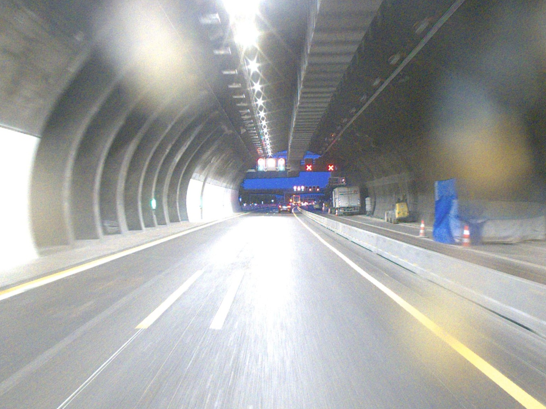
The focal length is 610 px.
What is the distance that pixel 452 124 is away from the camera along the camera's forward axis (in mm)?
30709

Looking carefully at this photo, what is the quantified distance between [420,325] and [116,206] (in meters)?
19.2

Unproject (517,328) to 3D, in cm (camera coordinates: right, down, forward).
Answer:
(300, 146, 743)

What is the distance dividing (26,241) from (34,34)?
512 centimetres

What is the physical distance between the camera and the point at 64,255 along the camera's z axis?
16.0 m

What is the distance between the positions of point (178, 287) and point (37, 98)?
6776 mm

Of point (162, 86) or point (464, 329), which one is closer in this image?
point (464, 329)

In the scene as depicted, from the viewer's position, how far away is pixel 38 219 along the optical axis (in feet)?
60.5

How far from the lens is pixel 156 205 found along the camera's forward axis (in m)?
34.8

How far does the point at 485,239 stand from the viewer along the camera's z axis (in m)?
22.5

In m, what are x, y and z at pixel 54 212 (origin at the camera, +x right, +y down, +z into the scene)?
(-6.56, 0.22, 18.51)

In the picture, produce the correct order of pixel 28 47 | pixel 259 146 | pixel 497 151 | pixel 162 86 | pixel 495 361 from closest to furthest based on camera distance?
pixel 495 361 < pixel 28 47 < pixel 162 86 < pixel 497 151 < pixel 259 146

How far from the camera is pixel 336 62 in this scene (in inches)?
876

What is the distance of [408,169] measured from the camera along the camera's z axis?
46170 millimetres

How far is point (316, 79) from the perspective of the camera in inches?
991

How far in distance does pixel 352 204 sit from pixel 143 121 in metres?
48.3

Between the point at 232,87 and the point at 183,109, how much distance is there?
2.86 m

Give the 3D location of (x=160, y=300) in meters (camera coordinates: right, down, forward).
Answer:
(-1.71, 1.40, 9.37)

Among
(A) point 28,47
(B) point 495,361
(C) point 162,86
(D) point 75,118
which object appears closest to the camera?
(B) point 495,361

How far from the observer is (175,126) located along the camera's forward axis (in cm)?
3160

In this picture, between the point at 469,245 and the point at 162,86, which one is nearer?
the point at 469,245

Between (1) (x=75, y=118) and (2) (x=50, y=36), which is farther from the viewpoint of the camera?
(1) (x=75, y=118)

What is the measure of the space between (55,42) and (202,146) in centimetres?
2961
